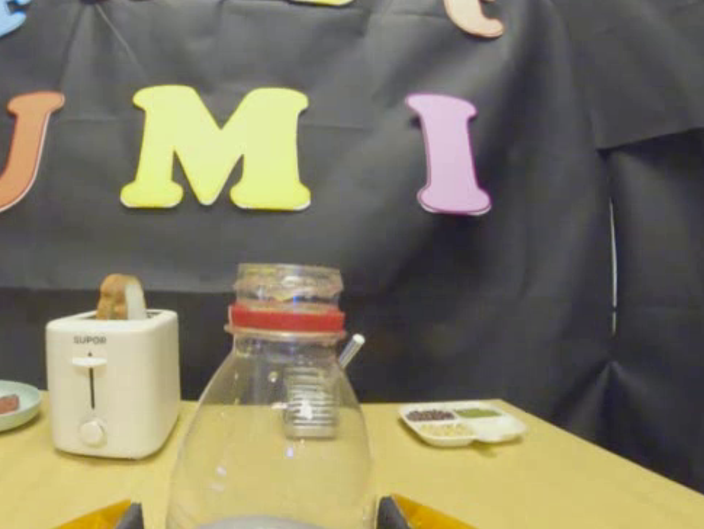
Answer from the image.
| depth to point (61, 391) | 0.401 m |
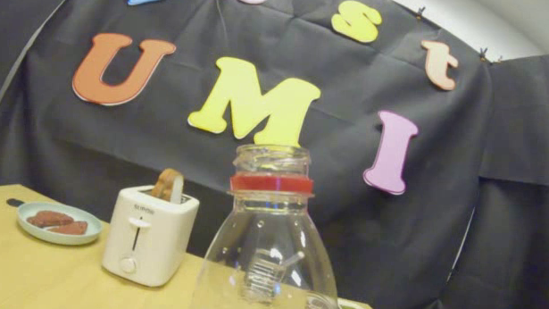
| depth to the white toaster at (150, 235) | 0.415 m |
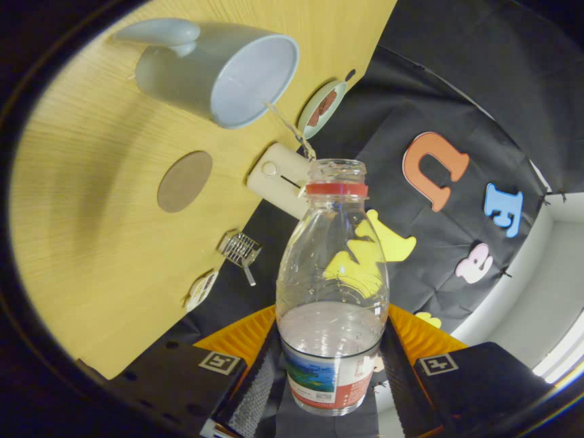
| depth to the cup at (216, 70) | 0.092 m |
